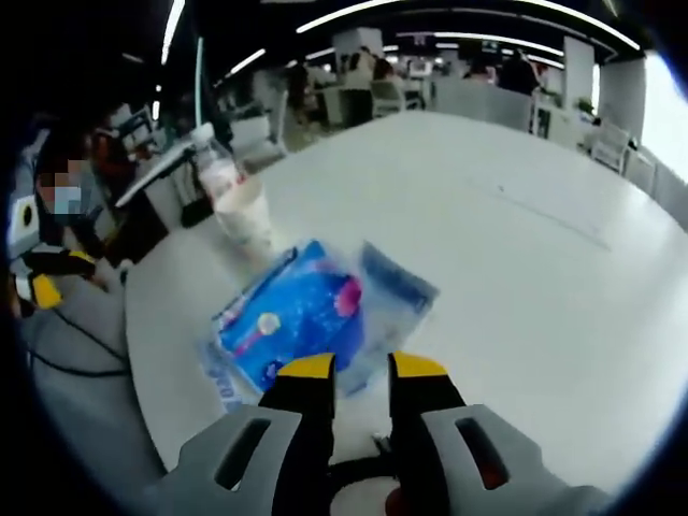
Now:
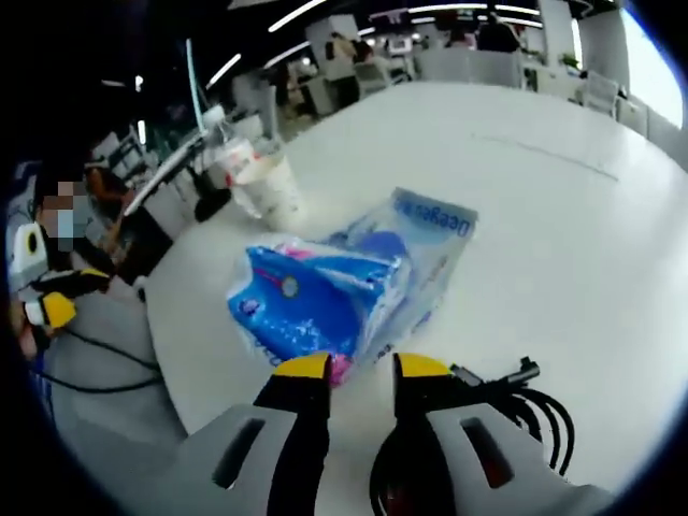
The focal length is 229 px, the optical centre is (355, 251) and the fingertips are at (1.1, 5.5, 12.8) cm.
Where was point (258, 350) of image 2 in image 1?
[212, 379]
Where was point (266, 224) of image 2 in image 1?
[239, 250]
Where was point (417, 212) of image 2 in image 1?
[380, 274]
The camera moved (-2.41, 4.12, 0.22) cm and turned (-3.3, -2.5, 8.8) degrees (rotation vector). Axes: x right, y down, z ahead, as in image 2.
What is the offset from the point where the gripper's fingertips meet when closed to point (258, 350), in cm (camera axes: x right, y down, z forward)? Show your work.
Match in image 1: (212, 379)
Lens distortion: too large to triangulate
Depth by eye ~ 15.2 cm
Right of the camera ~ -7.4 cm
Down from the camera ~ 7.6 cm
Offset = (right, down, depth) - fingertips = (-7.4, 7.6, 15.2) - (1.1, 5.5, 12.8) = (-8.5, 2.1, 2.4) cm
Between the fingers? no
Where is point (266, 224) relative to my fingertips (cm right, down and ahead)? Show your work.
Match in image 1: (239, 250)
Lens distortion: too large to triangulate
Depth by eye ~ 30.6 cm
Right of the camera ~ -12.7 cm
Down from the camera ~ -3.9 cm
Offset = (right, down, depth) - fingertips = (-12.7, -3.9, 30.6) - (1.1, 5.5, 12.8) = (-13.8, -9.4, 17.8) cm
Between the fingers? no
